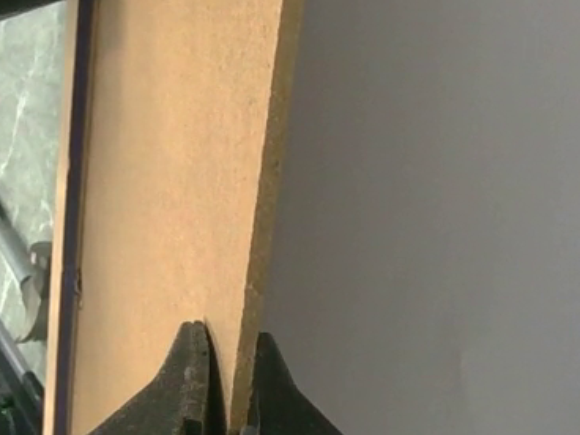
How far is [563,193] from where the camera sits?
0.645ft

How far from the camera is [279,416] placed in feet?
0.303

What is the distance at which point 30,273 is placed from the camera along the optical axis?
0.441 m

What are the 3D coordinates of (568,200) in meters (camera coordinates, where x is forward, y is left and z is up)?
(0.196, -0.078, 0.004)

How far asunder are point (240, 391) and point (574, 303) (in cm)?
12.8

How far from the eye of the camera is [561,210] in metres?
0.197

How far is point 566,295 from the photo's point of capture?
19.7 cm

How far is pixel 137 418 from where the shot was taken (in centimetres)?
9.1

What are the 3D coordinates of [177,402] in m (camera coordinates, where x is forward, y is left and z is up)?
(0.098, 0.016, -0.027)

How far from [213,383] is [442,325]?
0.381 ft

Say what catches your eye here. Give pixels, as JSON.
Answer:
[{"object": "backing board", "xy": [185, 120]}]

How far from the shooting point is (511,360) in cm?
20.4

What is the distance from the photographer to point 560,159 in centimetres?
19.6
